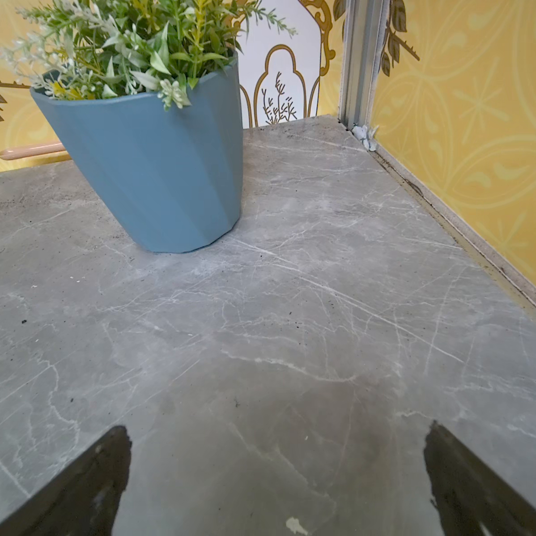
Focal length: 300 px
[request] Is the gap between the fingertips and the green plant at (153, 163) smaller than 200 millimeters?
1) Yes
2) No
[reply] 1
